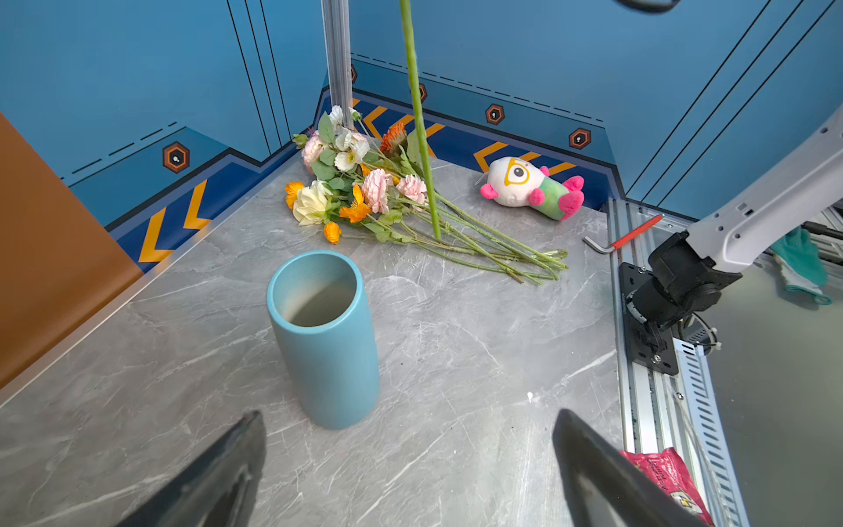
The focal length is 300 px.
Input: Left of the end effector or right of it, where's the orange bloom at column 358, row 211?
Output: left
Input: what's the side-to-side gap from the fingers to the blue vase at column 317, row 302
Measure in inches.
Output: left by 3.3 in
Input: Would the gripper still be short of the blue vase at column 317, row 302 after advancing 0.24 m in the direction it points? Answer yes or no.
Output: no
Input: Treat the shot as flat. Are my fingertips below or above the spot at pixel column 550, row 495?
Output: above
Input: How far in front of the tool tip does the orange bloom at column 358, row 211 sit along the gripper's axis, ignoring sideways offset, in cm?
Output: 43.2 cm
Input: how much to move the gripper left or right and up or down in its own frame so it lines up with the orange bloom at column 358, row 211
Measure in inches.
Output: left by 3.3 in / down by 2.9 in
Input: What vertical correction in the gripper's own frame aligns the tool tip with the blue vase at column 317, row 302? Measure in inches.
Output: down by 2.7 in
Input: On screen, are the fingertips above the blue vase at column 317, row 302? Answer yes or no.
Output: no
